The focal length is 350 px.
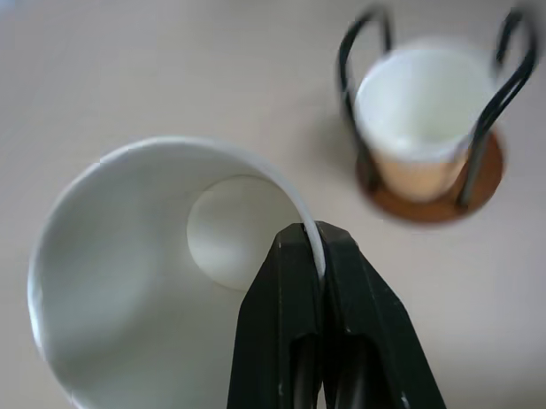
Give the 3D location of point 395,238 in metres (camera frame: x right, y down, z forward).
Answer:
(0.092, 0.026, 0.263)

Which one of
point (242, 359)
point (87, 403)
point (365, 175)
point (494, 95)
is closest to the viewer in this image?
point (242, 359)

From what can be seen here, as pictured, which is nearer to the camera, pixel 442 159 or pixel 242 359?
pixel 242 359

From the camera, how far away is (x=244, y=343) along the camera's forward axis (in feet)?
0.195

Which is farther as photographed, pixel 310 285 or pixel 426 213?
pixel 426 213

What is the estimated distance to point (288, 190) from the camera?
0.084 metres

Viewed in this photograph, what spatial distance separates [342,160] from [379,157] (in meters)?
0.076

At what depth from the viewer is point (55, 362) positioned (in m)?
0.080

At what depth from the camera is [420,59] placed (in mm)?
215

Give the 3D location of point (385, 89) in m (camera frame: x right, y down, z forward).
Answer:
(0.072, -0.074, 0.225)

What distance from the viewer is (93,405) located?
0.079 meters

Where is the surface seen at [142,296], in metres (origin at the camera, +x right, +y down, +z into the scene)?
(-0.046, 0.032, 0.122)

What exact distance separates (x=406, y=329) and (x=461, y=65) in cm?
19.9

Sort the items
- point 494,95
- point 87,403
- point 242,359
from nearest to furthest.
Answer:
point 242,359 < point 87,403 < point 494,95

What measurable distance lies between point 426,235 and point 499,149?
0.264ft

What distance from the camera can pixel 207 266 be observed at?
6.01 inches

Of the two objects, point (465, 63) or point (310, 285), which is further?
point (465, 63)

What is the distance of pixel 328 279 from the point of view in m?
0.068

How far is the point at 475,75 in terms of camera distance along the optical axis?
20.1 cm

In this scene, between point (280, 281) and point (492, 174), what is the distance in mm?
240

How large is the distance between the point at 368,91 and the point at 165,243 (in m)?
0.157

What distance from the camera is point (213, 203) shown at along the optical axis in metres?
0.144

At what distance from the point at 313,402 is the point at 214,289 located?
91 millimetres
